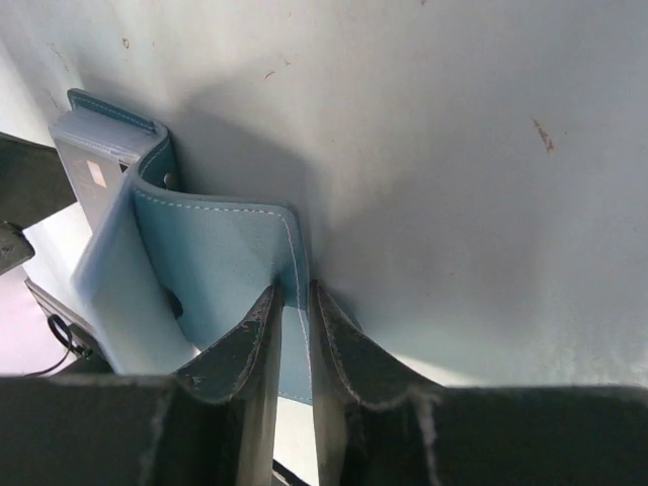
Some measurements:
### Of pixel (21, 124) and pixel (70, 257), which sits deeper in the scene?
pixel (70, 257)

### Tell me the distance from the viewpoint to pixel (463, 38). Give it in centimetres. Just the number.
8.2

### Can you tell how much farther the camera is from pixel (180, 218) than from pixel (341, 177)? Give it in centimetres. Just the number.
2.7

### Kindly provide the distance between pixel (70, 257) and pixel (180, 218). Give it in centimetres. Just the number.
30.4

